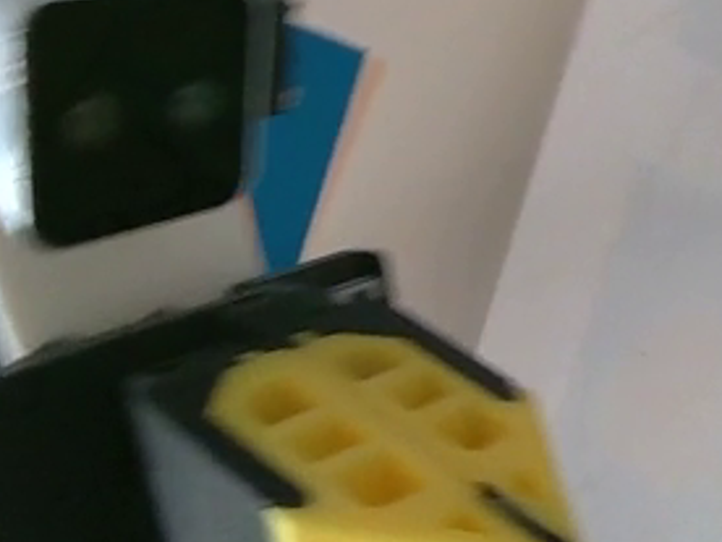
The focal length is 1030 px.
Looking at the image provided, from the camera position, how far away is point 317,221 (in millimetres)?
797

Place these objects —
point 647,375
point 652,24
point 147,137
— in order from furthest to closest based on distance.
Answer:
point 652,24 → point 647,375 → point 147,137

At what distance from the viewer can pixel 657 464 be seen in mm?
488

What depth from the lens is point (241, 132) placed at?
0.614ft

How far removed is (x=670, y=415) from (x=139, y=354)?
36.6 cm

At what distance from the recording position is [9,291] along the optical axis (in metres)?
0.183

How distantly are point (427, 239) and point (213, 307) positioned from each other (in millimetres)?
631

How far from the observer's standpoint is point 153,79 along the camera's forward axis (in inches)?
6.69

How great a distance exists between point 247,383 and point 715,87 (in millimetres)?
446

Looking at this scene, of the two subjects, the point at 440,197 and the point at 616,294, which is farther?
the point at 440,197

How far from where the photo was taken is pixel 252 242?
20.6 centimetres

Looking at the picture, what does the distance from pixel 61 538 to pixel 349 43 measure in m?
0.656

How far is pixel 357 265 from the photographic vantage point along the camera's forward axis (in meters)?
0.227

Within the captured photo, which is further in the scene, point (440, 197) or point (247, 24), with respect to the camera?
point (440, 197)

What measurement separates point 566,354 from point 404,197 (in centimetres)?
24.0

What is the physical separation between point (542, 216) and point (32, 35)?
584 millimetres

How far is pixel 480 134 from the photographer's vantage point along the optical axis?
82.0cm

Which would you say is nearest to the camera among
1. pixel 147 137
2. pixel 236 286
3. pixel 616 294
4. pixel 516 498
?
pixel 516 498

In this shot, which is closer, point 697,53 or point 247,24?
point 247,24

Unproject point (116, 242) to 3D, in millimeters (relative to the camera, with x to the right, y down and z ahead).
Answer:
(-41, -5, 185)

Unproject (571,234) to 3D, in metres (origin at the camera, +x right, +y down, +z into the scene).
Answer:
(0.138, -0.024, 0.662)

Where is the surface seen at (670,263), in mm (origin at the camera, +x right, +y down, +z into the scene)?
(165, -4, 532)

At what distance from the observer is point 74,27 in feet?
0.517
